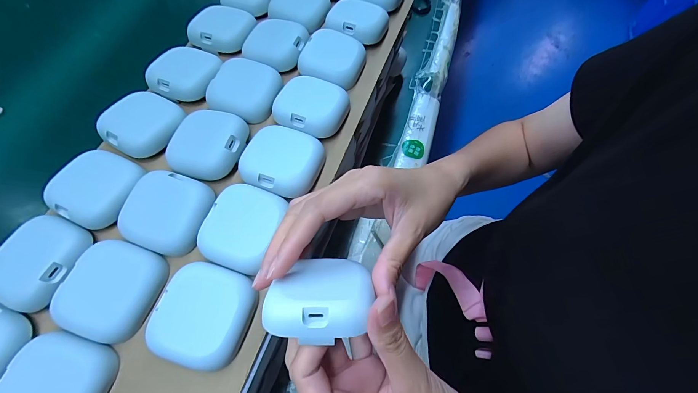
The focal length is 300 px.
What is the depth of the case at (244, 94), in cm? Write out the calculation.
Edge pixels: (208, 84), (271, 108)
Physical size ≈ 6.7 cm
Size in pixels = √((271 − 208)² + (108 − 84)²) = 67 px
Depth = focal length × physical size ÷ size in pixels = 300 × 6.7 ÷ 67 = 30.0 cm
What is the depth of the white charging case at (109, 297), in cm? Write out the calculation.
Edge pixels: (136, 245), (83, 337)
Physical size ≈ 7.9 cm
Size in pixels = √((136 − 83)² + (337 − 245)²) = 106 px
Depth = focal length × physical size ÷ size in pixels = 300 × 7.9 ÷ 106 = 22.4 cm
